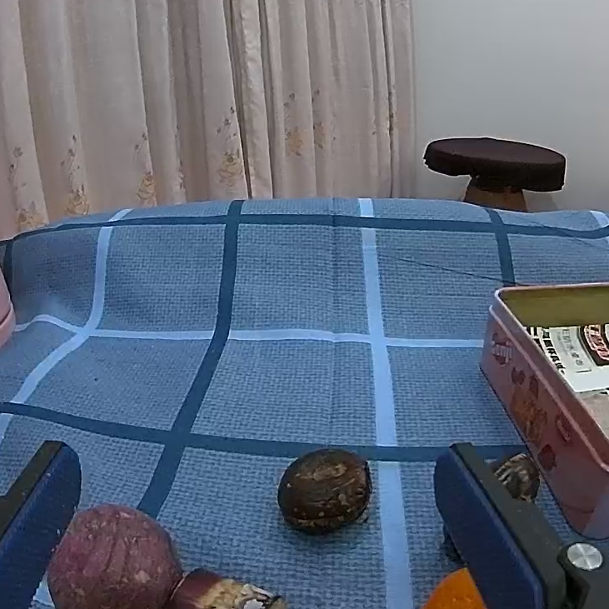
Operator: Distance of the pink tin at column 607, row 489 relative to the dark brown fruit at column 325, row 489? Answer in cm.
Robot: About 11 centimetres.
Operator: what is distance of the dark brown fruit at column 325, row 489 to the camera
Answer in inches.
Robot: Its depth is about 7 inches.
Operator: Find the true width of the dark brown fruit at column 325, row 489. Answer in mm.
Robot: Best guess: 37 millimetres.
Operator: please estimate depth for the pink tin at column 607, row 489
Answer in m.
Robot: Approximately 0.15 metres.
